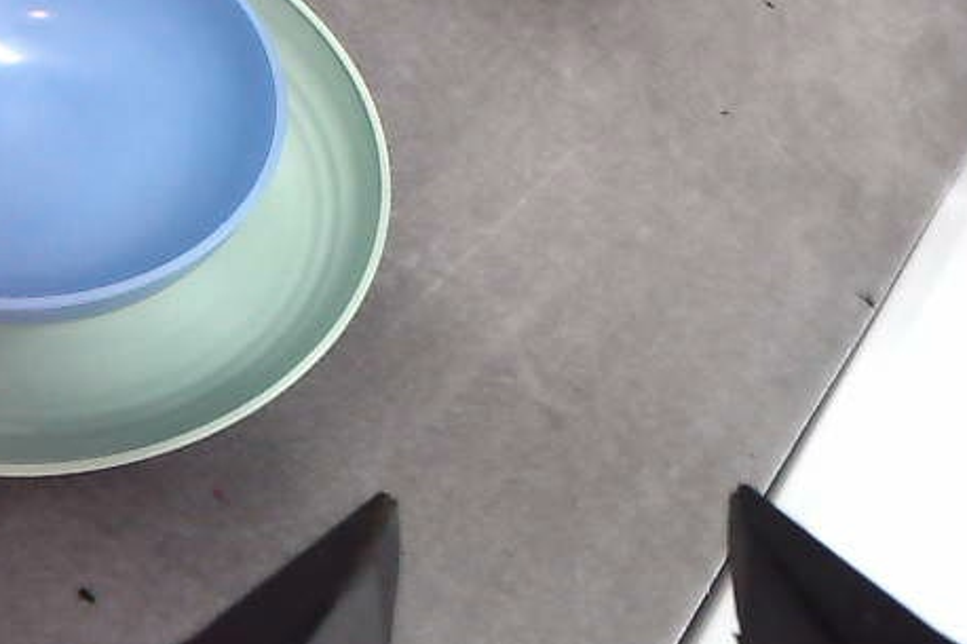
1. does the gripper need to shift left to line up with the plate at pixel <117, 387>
Yes
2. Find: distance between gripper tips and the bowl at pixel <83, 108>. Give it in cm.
Roughly 23.1 cm
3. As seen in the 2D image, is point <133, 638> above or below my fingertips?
Below
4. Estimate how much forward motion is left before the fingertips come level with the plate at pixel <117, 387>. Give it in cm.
Roughly 13.3 cm
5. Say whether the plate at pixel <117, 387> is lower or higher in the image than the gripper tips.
Higher
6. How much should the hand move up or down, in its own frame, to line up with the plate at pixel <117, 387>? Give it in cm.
Down by 4.7 cm
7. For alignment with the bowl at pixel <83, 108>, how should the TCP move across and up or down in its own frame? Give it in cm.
Left by 14.3 cm, then up by 2.1 cm
